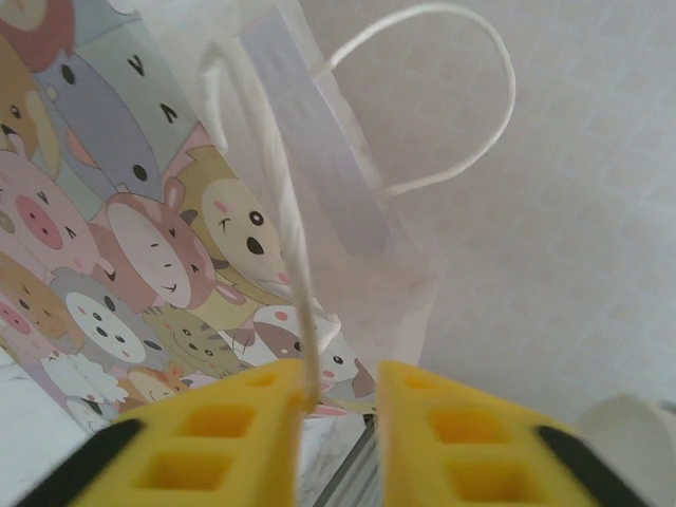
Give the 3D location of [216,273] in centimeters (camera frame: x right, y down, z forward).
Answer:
(-4.6, 0.8, 15.9)

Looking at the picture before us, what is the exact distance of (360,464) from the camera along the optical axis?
0.607 metres

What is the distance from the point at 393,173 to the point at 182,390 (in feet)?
1.532

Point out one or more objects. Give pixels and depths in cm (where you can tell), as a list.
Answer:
- white string handle [285, 211]
- bag [158, 243]: 16.1 cm

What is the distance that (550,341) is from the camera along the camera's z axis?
562mm

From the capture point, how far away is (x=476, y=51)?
1.748 feet

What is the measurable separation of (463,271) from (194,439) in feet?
1.893

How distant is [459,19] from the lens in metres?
0.534

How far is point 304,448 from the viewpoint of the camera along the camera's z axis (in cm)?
51.5

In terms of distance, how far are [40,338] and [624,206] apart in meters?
0.591

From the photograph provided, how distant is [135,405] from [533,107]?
533 millimetres

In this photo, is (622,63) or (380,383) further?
(622,63)

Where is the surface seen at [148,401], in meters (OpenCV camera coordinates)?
(-0.116, 0.092, 0.252)

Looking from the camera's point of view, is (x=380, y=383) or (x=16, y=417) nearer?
(x=380, y=383)

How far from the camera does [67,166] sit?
6.07 inches

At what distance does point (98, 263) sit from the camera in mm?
181

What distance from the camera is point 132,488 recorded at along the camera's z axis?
0.049 meters

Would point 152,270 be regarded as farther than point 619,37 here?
No
